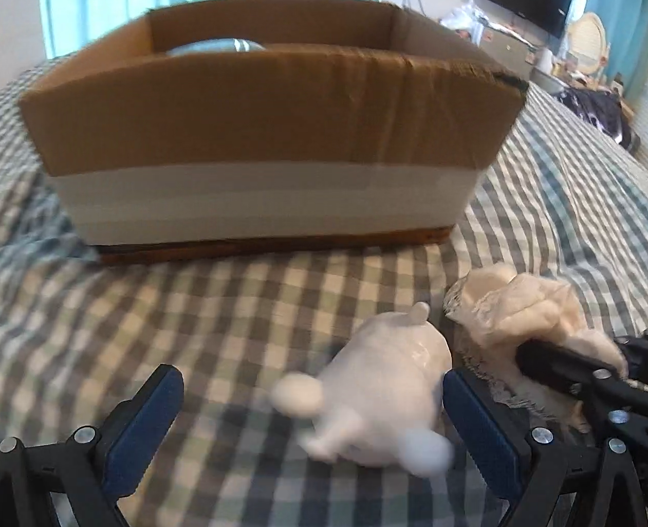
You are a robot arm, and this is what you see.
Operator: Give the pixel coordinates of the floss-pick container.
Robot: This photo doesn't show any floss-pick container.
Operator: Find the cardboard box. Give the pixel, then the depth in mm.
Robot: [271, 133], 104 mm
